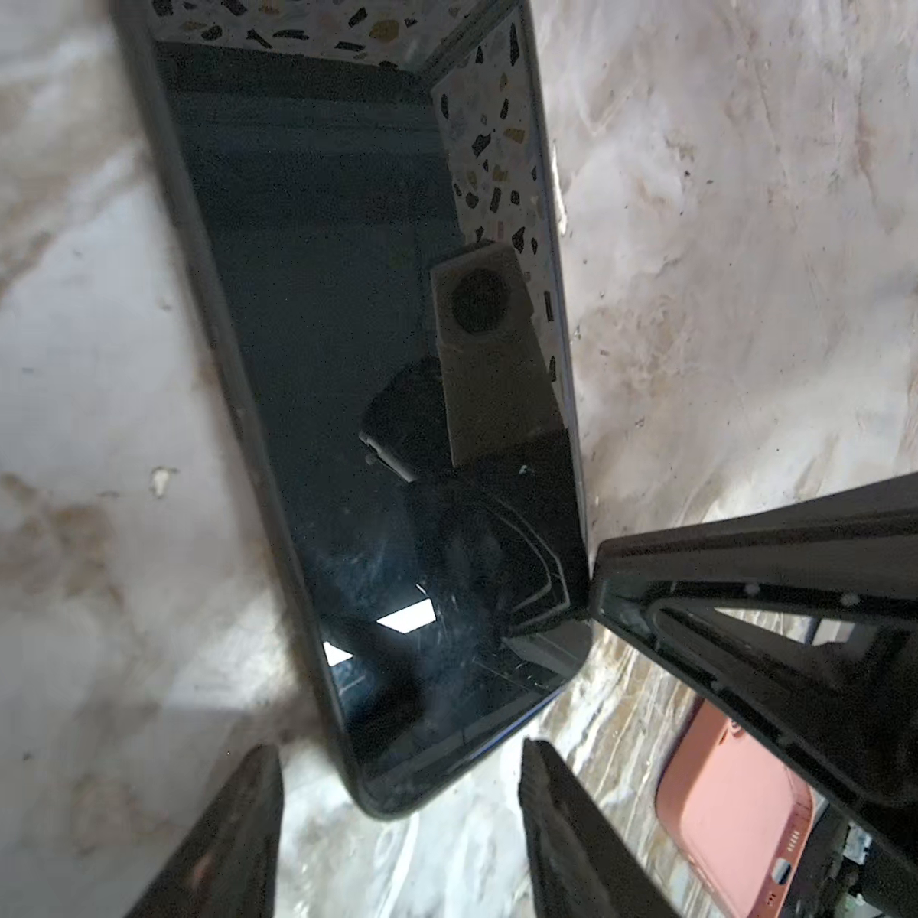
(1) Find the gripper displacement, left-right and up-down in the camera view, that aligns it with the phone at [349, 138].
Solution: 8 millimeters left / 98 millimeters up.
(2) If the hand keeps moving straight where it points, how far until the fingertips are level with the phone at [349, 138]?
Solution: 49 millimeters.
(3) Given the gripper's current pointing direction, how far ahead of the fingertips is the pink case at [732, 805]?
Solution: 73 millimeters.
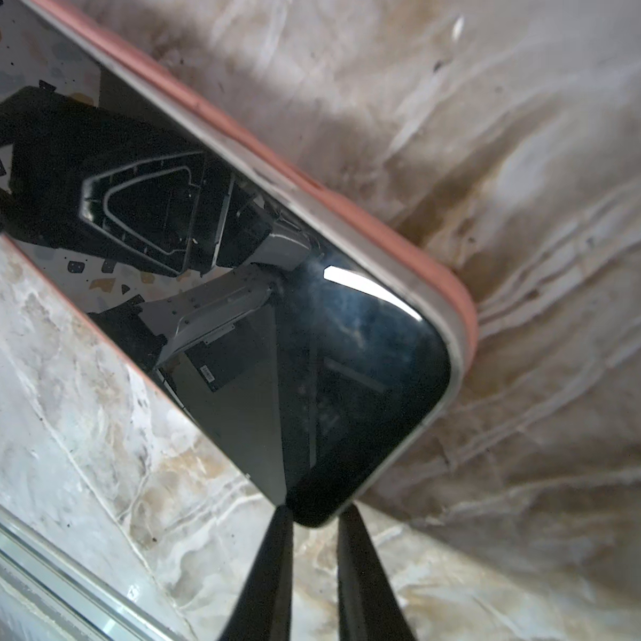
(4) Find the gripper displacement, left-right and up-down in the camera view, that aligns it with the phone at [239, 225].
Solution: 16 millimeters left / 69 millimeters up.
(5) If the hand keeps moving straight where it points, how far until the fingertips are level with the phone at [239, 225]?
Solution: 19 millimeters.
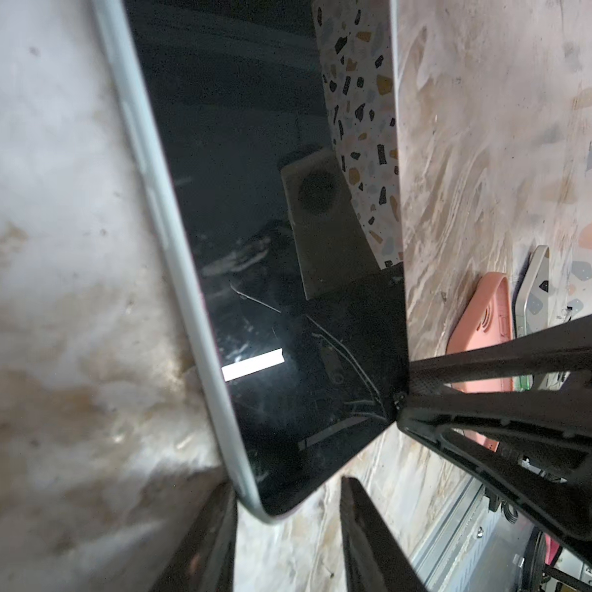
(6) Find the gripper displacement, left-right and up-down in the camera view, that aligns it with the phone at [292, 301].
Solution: 2 millimeters right / 48 millimeters up.
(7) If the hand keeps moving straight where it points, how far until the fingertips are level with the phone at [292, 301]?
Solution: 22 millimeters.
